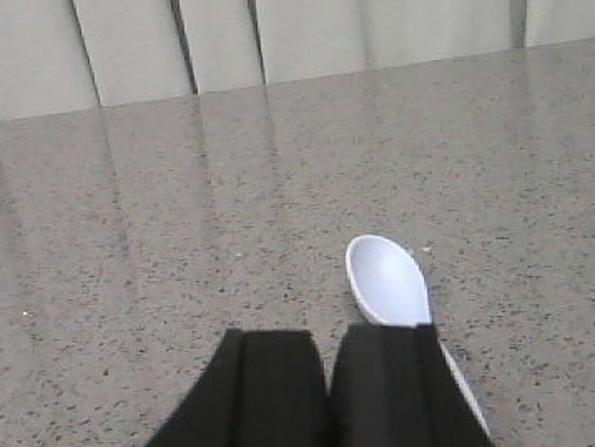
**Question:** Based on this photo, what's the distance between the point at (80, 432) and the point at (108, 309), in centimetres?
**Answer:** 8.8

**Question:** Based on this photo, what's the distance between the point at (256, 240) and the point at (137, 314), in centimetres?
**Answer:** 8.2

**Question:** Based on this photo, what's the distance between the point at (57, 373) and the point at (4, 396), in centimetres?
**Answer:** 2.2

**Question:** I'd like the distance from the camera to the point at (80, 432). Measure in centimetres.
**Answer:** 31.9

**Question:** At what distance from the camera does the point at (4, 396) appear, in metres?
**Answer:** 0.348

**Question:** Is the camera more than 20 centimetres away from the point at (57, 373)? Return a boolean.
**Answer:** true

